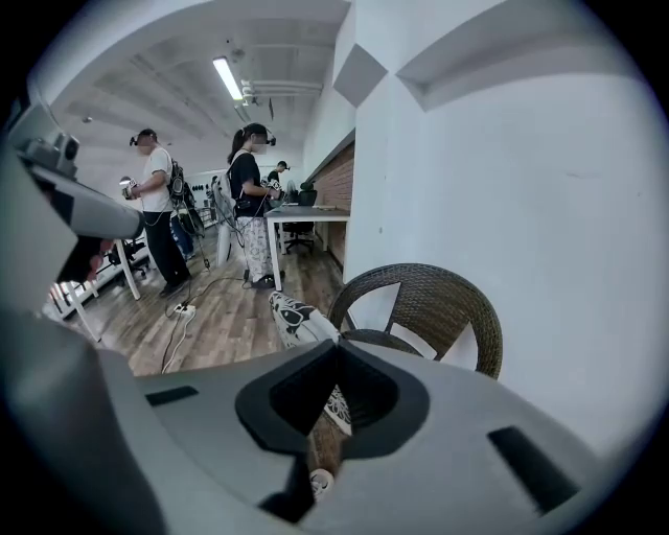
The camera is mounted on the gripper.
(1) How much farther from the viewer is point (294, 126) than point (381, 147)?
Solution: 304.7 centimetres.
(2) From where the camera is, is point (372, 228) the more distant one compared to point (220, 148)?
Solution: No
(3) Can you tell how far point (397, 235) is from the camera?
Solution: Somewhere near 70.2 centimetres.
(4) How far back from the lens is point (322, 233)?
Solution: Approximately 292.9 centimetres.
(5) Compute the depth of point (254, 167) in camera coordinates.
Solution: It's about 103.4 centimetres away.
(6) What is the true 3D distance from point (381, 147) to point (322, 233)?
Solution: It's about 237.9 centimetres.
